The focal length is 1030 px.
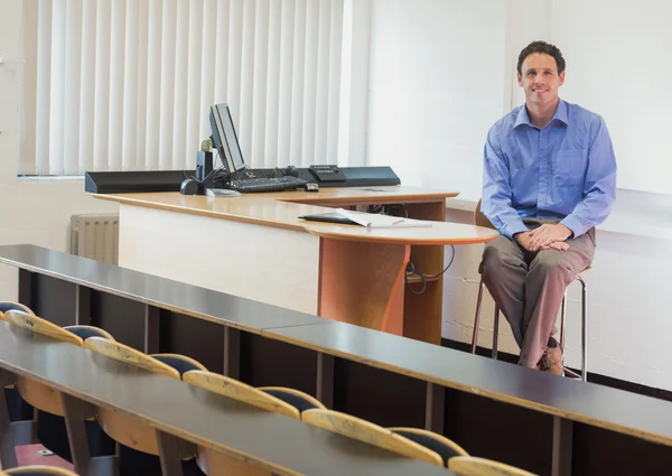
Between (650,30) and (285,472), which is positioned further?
(650,30)

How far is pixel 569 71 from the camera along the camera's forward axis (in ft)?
16.2

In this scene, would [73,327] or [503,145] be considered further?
[503,145]

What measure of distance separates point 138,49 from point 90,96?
0.37m

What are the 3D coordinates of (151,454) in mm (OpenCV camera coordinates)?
(-400, 469, 2230)

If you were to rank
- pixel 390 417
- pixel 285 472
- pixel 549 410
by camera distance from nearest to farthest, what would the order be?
pixel 285 472
pixel 549 410
pixel 390 417

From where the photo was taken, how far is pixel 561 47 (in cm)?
498

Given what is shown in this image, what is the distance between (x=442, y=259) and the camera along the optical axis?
5.22m

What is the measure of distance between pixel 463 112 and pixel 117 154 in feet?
6.09

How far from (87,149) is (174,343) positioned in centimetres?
232

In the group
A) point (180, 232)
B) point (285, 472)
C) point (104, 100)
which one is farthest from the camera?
point (104, 100)

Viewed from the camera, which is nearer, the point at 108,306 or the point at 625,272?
the point at 108,306

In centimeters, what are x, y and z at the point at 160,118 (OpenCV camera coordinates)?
(-94, -64, 550)

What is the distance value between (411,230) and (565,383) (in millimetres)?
1694

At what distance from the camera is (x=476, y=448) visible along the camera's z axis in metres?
2.29

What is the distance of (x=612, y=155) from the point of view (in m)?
4.38

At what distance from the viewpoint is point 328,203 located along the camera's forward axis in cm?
471

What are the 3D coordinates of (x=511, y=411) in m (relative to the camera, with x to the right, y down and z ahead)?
(0.38, 0.37, 2.21)

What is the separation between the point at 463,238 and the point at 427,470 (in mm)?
2041

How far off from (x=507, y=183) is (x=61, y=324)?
199 centimetres

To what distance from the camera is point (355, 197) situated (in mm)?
4754

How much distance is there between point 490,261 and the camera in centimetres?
423

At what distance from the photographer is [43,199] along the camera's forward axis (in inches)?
198
